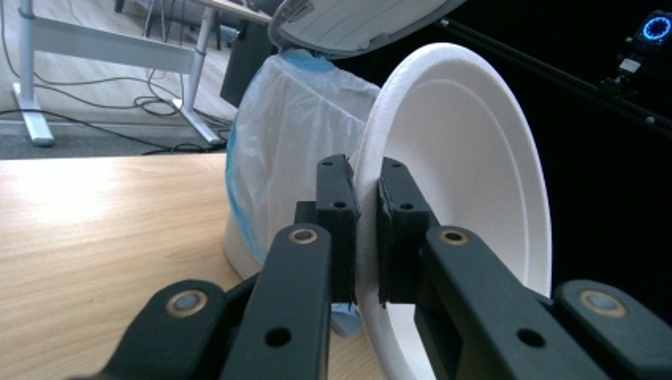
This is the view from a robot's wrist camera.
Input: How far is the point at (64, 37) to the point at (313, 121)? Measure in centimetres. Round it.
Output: 183 cm
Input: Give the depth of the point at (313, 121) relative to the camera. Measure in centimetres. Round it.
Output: 29 cm
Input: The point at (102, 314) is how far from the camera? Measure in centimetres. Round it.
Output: 31 cm
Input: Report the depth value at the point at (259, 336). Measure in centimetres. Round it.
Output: 5 cm
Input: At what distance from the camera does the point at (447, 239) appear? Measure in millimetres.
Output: 75 mm
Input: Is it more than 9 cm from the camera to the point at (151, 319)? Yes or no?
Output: no
